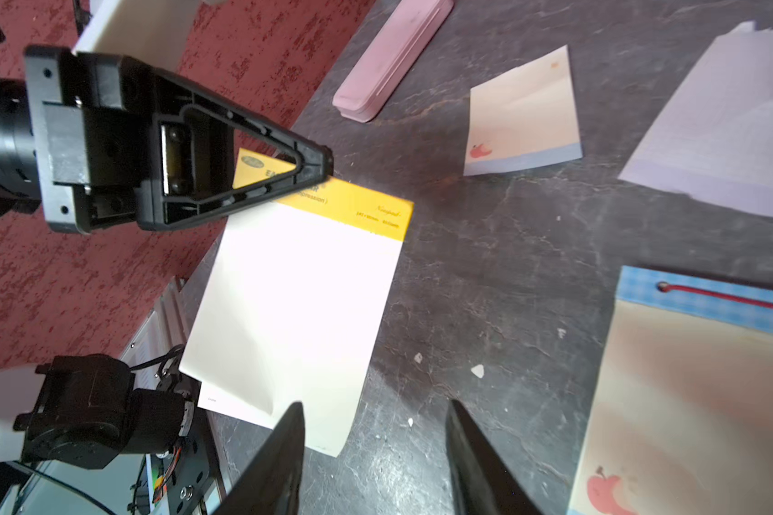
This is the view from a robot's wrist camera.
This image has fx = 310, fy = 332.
Could you tell me how far to the left or right the pink case at (401, 40) is from the fingers, in cm? A rough figure will do. Number only. Use signs: + is right.
Answer: 4
What's the image-vertical offset of the pink case at (401, 40) from the gripper's line in the wrist camera, in cm? A rough figure will do. Number only. Count up as positive.
Answer: 14
Would a 30 cm advance of the TCP along its approach vector fall short of the pink case at (401, 40)?
Answer: yes
